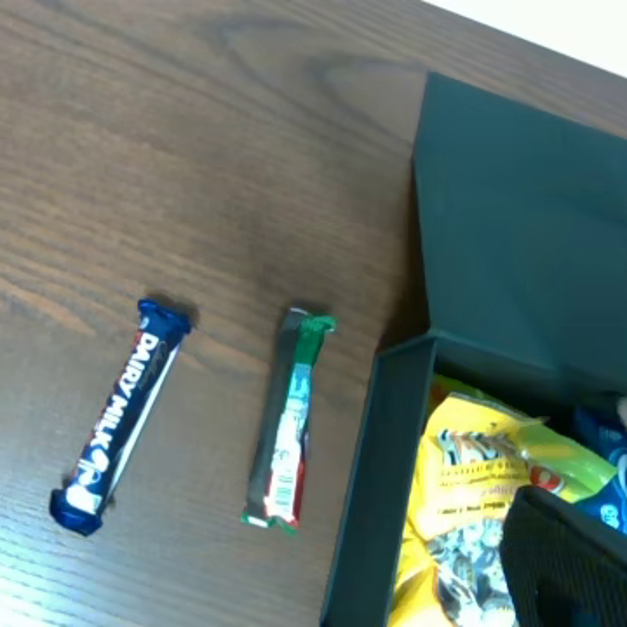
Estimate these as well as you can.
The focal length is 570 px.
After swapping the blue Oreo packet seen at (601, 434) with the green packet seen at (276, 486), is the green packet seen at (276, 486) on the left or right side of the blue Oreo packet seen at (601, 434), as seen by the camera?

right

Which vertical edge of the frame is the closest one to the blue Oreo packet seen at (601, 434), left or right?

right

